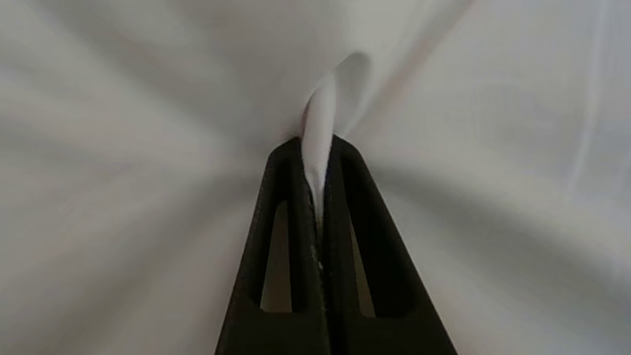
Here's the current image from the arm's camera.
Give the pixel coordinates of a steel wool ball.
no steel wool ball in this image
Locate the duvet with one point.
(333,92)
